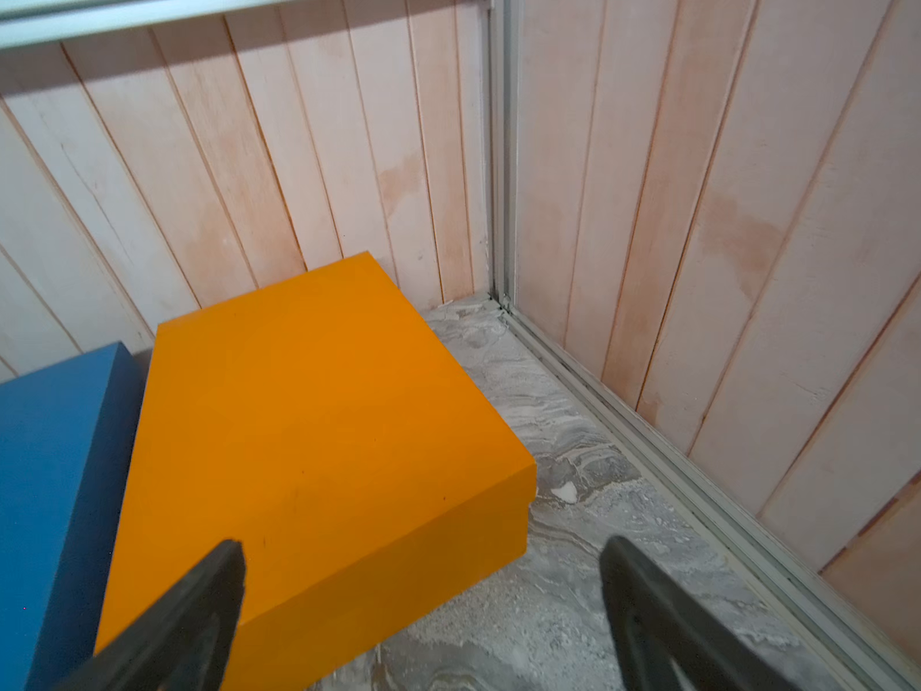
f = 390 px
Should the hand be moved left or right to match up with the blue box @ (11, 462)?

Left

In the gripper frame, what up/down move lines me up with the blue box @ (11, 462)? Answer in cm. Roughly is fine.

Down: 13 cm

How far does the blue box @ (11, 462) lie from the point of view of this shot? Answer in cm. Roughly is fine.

31 cm

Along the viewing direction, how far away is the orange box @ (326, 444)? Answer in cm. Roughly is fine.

28 cm

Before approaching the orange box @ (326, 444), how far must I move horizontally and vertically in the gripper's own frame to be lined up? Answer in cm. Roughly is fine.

Left: 7 cm, then down: 10 cm

